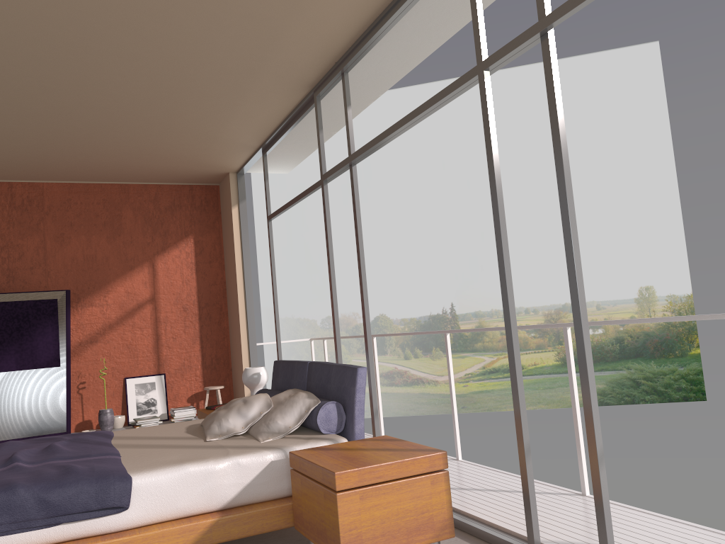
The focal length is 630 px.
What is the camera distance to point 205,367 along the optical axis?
775cm

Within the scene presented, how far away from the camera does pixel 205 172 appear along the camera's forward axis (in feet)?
24.6

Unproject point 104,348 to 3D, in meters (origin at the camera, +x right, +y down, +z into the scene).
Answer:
(-3.00, 0.89, 7.30)

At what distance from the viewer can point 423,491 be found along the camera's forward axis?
282 cm

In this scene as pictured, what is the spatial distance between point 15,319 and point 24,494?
442 cm

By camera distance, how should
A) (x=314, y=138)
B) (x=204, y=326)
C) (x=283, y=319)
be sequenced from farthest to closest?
(x=283, y=319) → (x=204, y=326) → (x=314, y=138)

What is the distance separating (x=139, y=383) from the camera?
739 centimetres

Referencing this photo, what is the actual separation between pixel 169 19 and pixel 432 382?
2093 cm

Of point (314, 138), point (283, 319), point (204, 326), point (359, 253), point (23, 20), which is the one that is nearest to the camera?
point (23, 20)

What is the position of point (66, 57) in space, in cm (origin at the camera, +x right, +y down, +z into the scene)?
(-201, -146, 426)

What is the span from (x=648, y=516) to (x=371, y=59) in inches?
139

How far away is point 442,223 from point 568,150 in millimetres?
5263

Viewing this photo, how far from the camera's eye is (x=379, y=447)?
10.3 feet

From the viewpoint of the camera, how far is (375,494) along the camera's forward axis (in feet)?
8.94

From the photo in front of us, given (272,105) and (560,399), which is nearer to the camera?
(272,105)

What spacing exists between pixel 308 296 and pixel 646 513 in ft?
72.7

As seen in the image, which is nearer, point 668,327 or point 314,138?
point 314,138

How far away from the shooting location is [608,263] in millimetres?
22329

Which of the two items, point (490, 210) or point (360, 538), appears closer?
point (360, 538)

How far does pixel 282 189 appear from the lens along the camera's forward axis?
2571 cm

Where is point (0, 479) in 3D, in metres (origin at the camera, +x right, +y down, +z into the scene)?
(-1.70, 0.98, 2.95)

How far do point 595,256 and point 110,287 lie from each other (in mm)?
18832

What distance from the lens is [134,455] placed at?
3.50m
